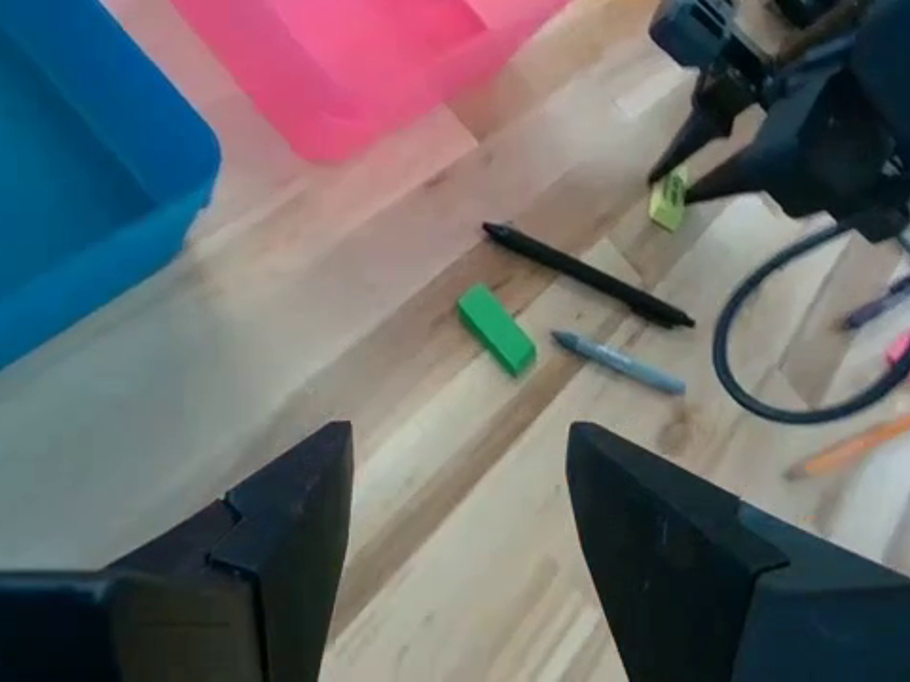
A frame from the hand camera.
Gripper needs to face the yellow-green eraser located at (666, 205). What's the shift across and up/down? Use cm. Roughly is fine. Answer in JSON. Use signs: + is right and up.
=> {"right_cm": 15, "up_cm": 1}
The black pen located at (518, 243) closer than 20cm to the fingertips? Answer in JSON.
=> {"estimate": false}
So is the orange pencil located at (842, 455) left of the fingers, or right of them? Answer in JSON.
=> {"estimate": "right"}
How far ahead of the fingertips, in the direction they point, is the orange pencil located at (842, 455)? Use cm. Roughly is fine. Answer in JSON.
=> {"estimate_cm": 25}
